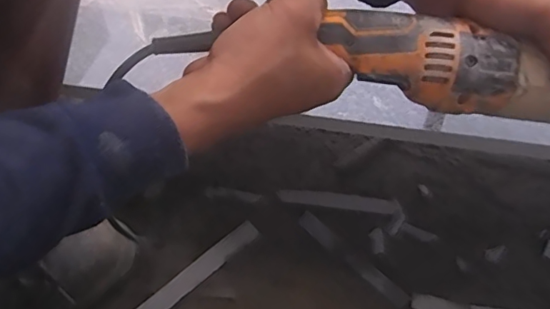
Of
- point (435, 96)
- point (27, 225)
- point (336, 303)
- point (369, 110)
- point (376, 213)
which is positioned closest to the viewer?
point (27, 225)

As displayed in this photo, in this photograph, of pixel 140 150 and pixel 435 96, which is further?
pixel 435 96

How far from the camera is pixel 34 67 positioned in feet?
1.481

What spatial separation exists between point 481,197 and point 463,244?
0.087m

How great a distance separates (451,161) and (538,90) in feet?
1.233

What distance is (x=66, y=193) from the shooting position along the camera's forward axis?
0.256 m

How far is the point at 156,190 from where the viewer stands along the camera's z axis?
0.686 metres

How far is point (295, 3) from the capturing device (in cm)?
31.8

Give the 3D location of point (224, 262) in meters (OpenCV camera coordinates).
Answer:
(-0.062, 0.131, 0.601)

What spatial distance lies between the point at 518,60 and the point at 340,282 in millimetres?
335

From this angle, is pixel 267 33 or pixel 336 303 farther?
pixel 336 303

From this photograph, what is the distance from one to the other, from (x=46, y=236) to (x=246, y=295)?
361 millimetres

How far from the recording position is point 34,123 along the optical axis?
263 mm

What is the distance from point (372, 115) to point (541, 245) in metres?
0.297

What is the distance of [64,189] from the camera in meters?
0.256

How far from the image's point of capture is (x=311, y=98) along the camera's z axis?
1.106ft

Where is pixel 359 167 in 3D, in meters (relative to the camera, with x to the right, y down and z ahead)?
(0.119, 0.019, 0.717)

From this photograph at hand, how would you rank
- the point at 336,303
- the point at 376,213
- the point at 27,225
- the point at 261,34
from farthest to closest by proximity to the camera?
the point at 376,213, the point at 336,303, the point at 261,34, the point at 27,225

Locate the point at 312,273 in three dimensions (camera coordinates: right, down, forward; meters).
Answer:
(0.044, 0.142, 0.597)

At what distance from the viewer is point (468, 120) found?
1.552 ft

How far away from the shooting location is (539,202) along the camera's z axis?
2.177ft

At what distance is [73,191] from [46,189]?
0.013 metres

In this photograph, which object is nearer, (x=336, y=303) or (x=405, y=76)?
(x=405, y=76)
